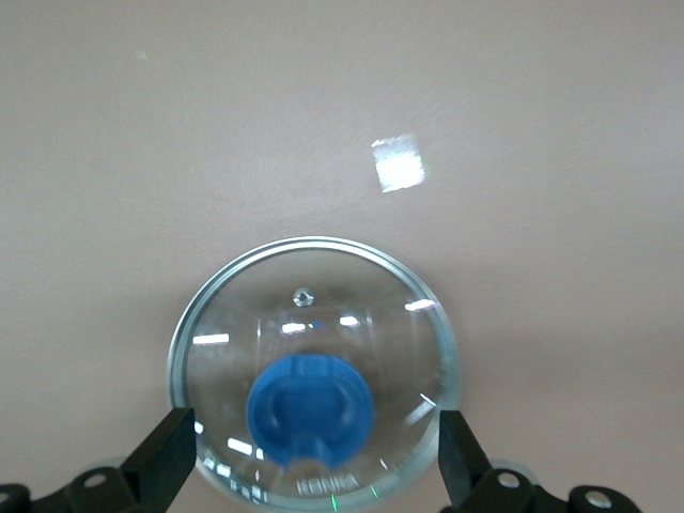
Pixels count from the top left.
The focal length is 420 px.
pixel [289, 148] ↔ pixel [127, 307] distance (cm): 13.3
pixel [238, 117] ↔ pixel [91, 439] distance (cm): 21.1
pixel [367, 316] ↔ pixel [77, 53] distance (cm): 22.3
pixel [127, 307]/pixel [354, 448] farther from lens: pixel [127, 307]
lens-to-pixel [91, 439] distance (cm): 24.6
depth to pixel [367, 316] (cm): 24.7
